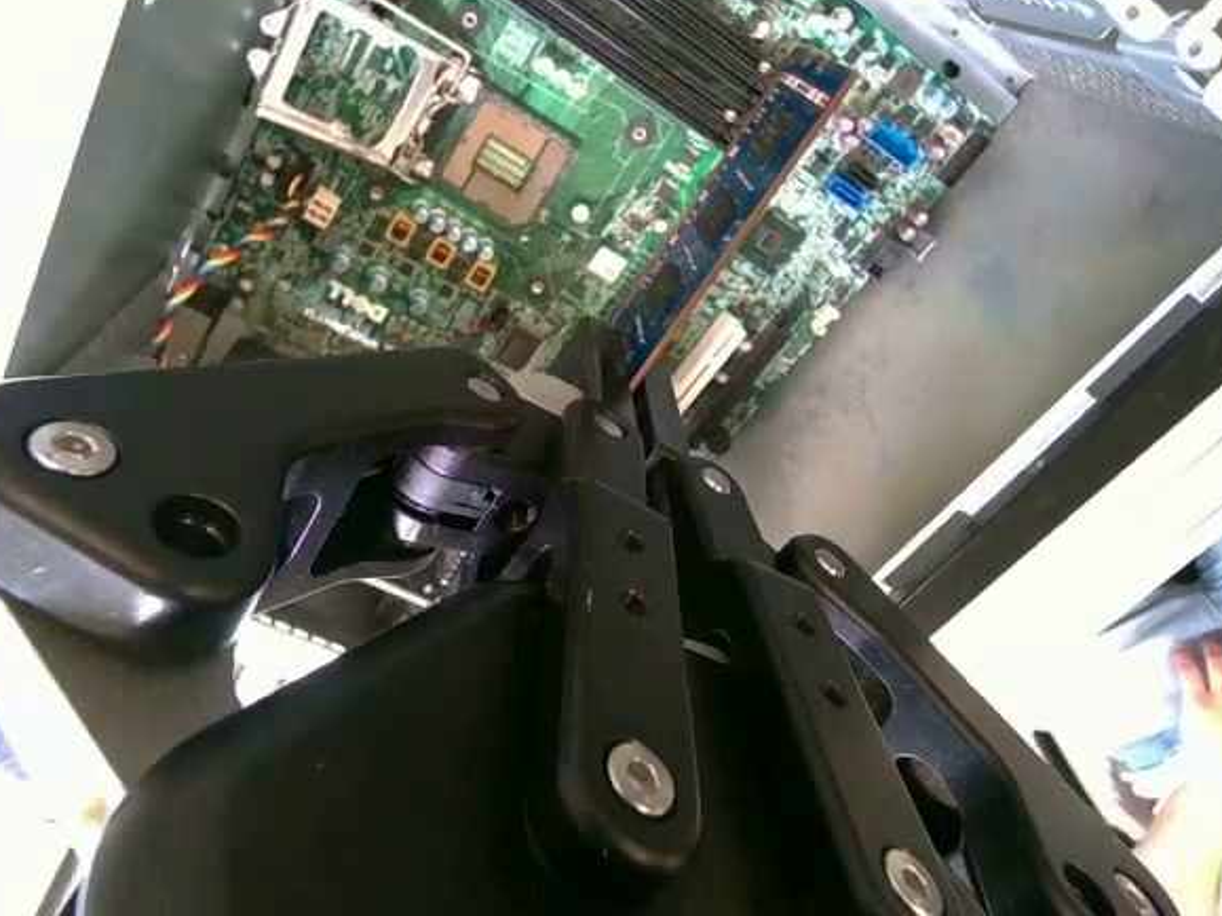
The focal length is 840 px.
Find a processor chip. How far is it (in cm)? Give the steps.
Location: (505, 165)
Edge pixels: (462, 137), (552, 188)
Span in pixels = √((552 − 462)² + (188 − 137)²) = 103 px
Physical span ≈ 4.0 cm
Depth = focal length × physical span / span in pixels = 840 × 4.0 / 103 = 32.6 cm
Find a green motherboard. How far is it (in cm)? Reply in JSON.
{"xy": [509, 224], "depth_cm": 33.7}
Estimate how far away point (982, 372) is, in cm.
28.2
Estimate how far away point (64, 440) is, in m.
0.070
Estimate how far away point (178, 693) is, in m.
0.067
